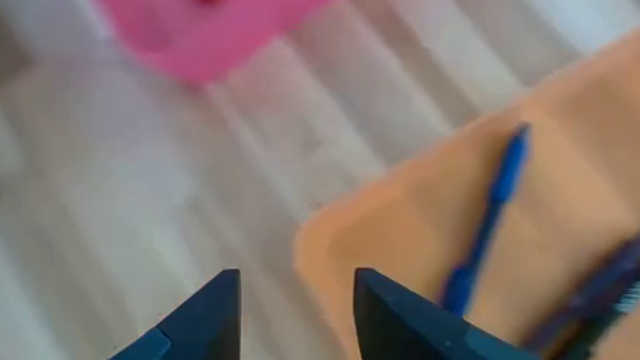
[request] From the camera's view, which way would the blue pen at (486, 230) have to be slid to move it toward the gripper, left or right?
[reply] left
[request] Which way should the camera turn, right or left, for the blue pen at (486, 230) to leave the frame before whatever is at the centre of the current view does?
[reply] left
